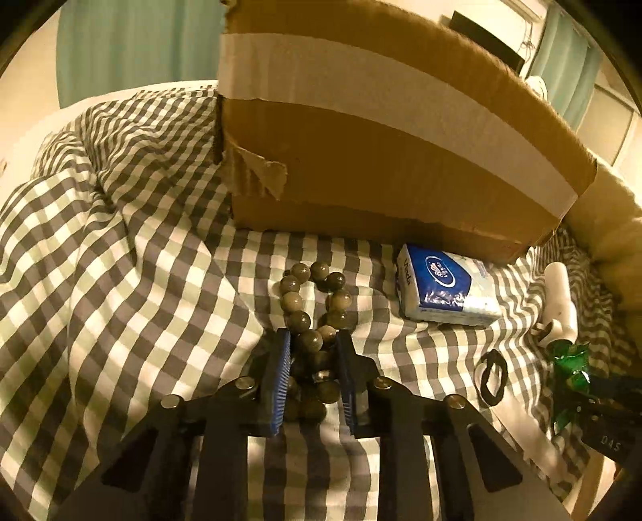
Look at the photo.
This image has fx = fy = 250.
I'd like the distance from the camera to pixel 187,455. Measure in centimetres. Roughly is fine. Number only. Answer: 5
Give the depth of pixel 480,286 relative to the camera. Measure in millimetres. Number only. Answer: 139
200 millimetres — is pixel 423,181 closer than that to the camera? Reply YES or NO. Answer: YES
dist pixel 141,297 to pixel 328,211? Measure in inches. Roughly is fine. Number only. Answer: 5
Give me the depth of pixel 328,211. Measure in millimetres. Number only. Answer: 140
